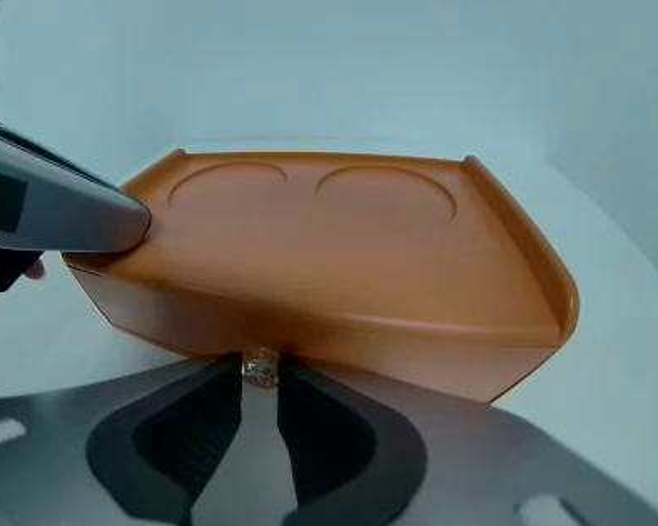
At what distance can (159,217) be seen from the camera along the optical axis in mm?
124

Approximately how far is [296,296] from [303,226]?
3.8cm

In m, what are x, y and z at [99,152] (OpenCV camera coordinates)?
(-0.617, -0.296, 0.465)

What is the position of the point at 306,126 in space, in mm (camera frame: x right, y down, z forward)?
(-35, -263, 443)

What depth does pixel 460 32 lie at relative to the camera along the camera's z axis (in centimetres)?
31.9

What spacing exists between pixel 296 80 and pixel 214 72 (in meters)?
0.16

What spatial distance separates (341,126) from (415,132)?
14.1cm

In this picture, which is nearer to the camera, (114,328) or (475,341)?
(475,341)

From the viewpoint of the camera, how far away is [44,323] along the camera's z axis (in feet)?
0.42

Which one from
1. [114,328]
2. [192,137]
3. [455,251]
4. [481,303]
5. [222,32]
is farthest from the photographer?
[192,137]

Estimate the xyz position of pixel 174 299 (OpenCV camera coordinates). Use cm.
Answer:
(-7.0, 1.9, 10.2)

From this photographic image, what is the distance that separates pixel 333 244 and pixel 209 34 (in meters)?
0.50

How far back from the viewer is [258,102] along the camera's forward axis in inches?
16.13

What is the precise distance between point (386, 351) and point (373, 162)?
131 mm

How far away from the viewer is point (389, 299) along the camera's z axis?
0.10m

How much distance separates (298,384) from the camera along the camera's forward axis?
0.306 ft

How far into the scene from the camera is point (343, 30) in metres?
0.33

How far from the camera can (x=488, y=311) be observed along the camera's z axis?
0.305 ft

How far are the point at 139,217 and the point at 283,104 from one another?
42.3 cm

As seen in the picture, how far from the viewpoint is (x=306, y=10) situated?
30.2 cm

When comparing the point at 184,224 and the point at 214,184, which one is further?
the point at 214,184

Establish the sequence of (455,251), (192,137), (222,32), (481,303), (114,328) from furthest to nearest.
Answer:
1. (192,137)
2. (222,32)
3. (114,328)
4. (455,251)
5. (481,303)

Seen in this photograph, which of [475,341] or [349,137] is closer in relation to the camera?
[475,341]
